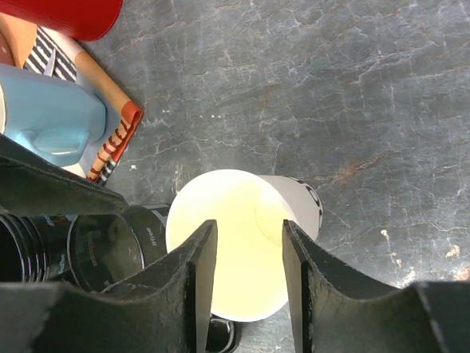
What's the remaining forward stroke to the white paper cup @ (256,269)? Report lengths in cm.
1.9
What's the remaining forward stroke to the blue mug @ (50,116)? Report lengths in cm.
15.4
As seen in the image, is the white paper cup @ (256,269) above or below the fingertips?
below
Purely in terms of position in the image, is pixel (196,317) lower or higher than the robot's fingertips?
lower
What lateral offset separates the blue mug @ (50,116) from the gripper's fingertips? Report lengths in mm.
left by 185
